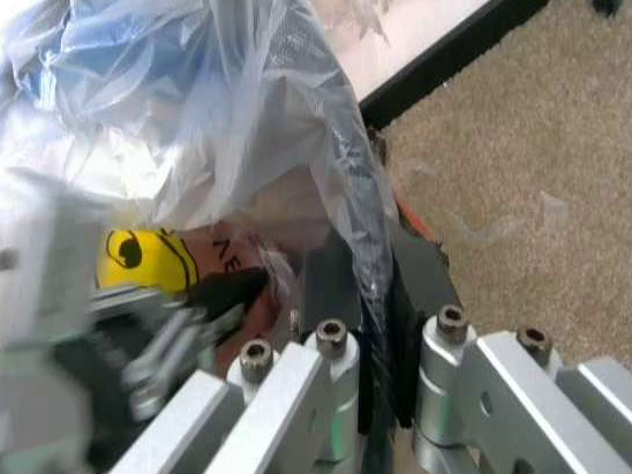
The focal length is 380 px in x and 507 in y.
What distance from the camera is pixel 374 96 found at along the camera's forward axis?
19.59 inches

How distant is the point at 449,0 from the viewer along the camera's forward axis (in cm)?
43.3

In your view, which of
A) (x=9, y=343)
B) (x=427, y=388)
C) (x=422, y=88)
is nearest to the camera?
(x=427, y=388)

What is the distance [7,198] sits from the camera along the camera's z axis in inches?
4.82

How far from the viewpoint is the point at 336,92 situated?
11.1 centimetres

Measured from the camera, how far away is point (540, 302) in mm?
358

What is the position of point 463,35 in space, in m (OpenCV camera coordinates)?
(0.181, -0.187, 0.457)

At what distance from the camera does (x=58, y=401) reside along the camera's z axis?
0.430 feet

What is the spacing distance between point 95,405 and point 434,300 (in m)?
0.126

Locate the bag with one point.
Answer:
(245, 105)

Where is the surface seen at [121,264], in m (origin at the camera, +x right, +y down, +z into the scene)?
(-0.122, 0.013, 0.235)

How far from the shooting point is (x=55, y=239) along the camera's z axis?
0.403 ft

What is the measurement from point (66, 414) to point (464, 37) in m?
0.486

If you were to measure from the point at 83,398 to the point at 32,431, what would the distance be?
17mm

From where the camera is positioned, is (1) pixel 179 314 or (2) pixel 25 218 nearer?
(2) pixel 25 218

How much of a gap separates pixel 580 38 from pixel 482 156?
0.469 feet

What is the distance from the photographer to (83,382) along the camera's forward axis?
139 millimetres

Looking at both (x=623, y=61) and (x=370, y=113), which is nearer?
(x=623, y=61)
